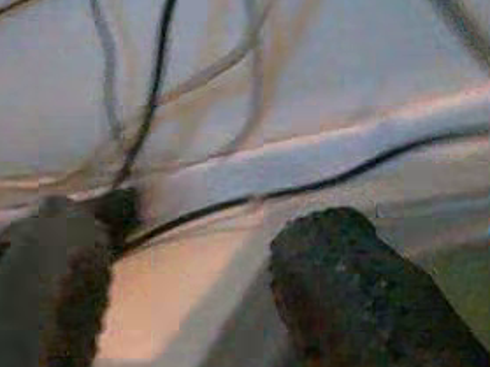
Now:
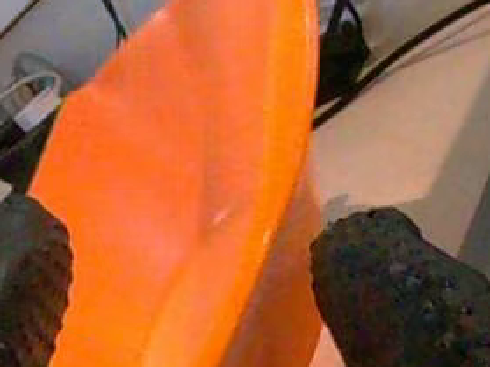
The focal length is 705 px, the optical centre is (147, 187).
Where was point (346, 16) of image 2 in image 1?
[128, 183]
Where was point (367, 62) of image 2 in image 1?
[136, 229]
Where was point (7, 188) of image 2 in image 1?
out of view
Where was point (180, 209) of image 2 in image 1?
out of view
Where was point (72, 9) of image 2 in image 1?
out of view
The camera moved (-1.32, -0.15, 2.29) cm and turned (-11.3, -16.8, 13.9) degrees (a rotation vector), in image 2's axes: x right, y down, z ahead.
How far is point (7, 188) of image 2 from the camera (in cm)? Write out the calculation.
Match in image 1: out of view, so can't triangulate
Depth by eye ≈ 70.4 cm
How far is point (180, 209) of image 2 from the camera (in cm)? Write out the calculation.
Match in image 1: out of view, so can't triangulate
Depth by eye ≈ 26.9 cm
